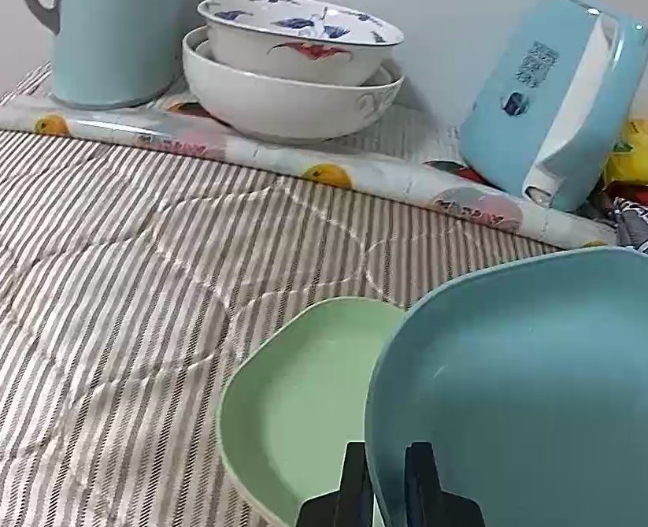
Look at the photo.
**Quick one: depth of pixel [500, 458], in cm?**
about 12.6cm

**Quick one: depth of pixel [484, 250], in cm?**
about 38.0cm

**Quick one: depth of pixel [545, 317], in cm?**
about 14.8cm

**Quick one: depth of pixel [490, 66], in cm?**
about 49.5cm

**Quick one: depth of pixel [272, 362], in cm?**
about 23.8cm

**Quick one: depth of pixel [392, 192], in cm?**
about 38.3cm

